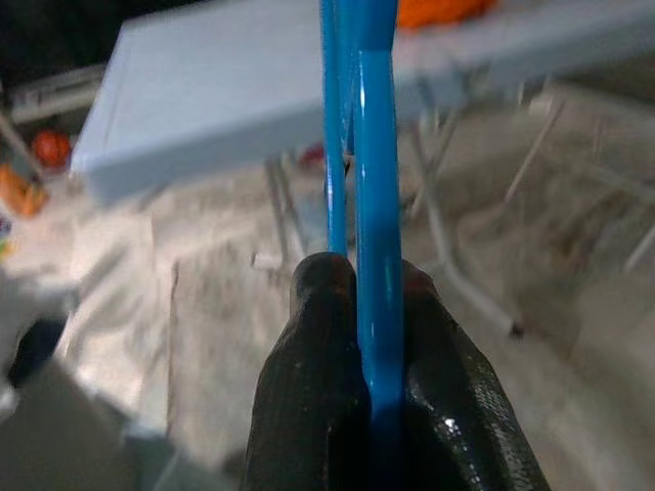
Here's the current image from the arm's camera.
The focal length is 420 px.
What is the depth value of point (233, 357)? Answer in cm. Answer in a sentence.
Along the camera's viewing axis, point (233, 357) is 106 centimetres out.
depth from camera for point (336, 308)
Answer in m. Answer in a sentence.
Point (336, 308) appears at a camera distance of 0.07 metres.
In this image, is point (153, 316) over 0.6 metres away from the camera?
yes
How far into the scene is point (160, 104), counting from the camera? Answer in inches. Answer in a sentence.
From the viewpoint of this photo, point (160, 104) is 17 inches away.
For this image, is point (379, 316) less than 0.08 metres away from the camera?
yes
